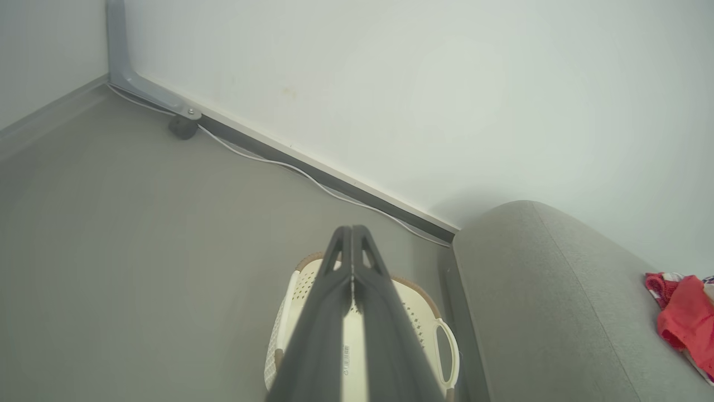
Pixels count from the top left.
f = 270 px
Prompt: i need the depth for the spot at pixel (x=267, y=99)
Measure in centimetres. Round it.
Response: 65 cm

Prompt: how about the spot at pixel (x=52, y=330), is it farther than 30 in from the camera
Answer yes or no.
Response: no

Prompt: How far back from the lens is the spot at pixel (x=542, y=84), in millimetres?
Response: 561 mm

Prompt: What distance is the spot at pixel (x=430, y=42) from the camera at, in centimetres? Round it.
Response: 53 cm

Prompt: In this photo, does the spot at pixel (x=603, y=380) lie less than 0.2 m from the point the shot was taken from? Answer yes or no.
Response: no

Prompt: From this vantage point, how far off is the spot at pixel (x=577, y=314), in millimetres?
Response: 419 mm

